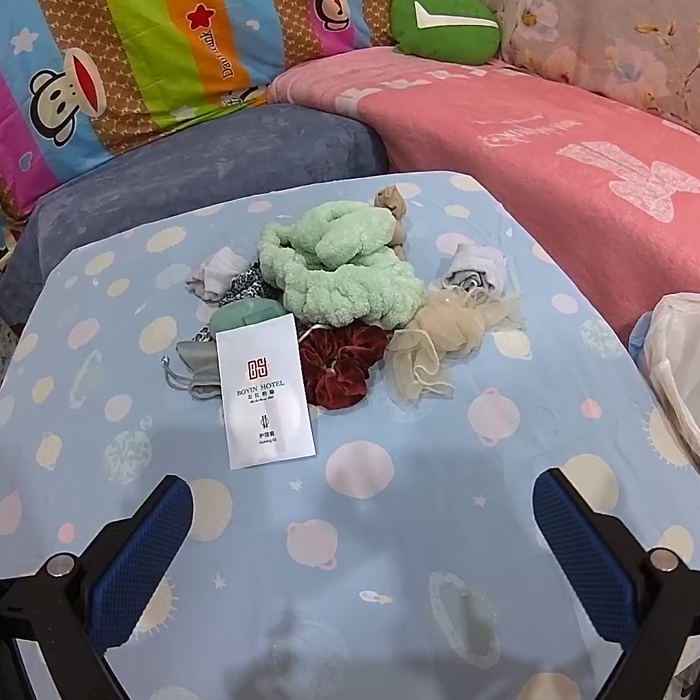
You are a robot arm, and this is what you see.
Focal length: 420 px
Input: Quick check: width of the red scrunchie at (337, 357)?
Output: about 58 mm
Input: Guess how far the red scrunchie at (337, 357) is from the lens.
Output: about 322 mm
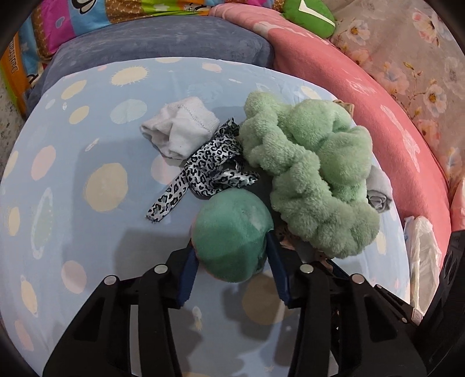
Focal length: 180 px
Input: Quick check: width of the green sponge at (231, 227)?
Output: about 46 mm
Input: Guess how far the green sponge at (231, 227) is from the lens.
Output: about 103 mm
